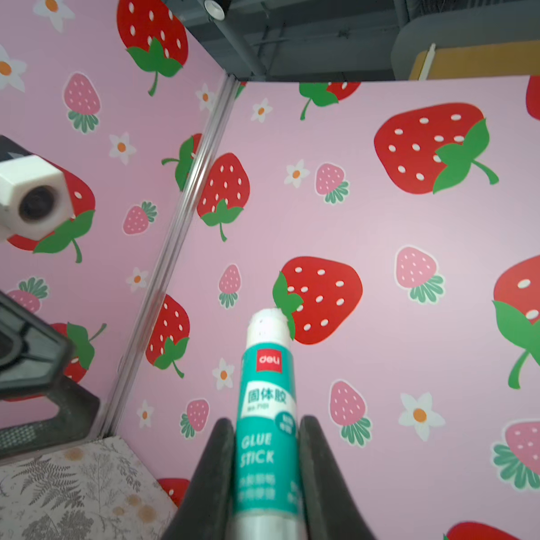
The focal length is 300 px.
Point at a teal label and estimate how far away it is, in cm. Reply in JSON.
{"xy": [267, 488], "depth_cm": 7.1}
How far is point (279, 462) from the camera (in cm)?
7.6
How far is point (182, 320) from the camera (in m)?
0.784
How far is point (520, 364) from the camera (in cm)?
42.2
